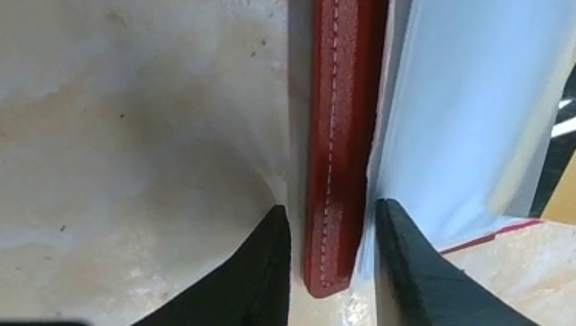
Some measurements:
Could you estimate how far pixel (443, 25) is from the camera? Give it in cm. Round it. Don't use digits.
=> Thirteen centimetres.
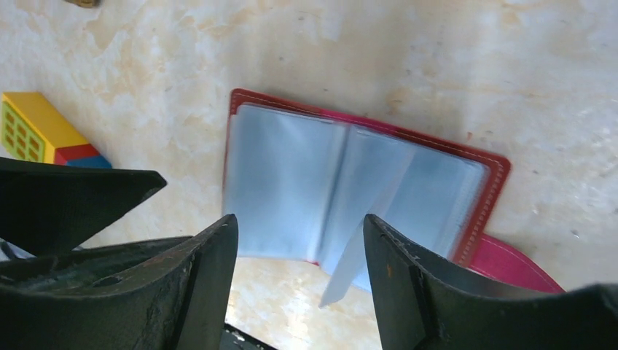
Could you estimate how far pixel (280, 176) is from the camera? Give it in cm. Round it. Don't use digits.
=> Nineteen centimetres.
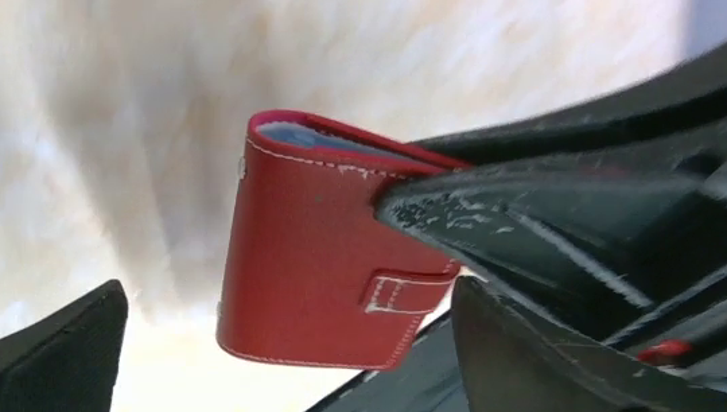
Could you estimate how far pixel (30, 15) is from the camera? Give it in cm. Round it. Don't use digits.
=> Eighteen centimetres.
